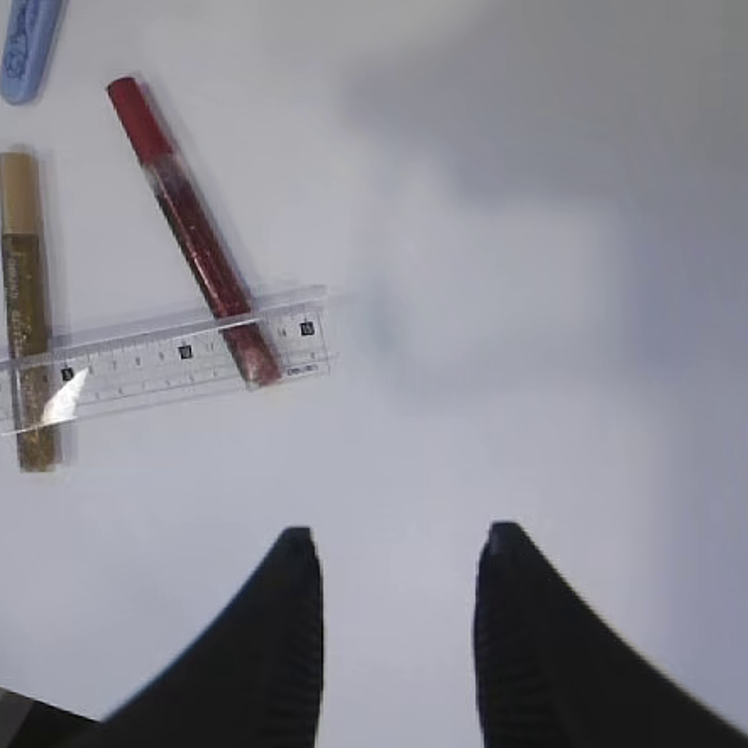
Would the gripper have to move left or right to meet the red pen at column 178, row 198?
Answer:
left
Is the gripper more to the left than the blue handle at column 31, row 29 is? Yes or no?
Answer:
no
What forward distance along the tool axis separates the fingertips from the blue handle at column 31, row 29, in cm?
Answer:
26 centimeters
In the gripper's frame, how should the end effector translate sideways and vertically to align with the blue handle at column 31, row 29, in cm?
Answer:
left: 14 centimeters, up: 6 centimeters
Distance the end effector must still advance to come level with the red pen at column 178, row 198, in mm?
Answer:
225 millimeters
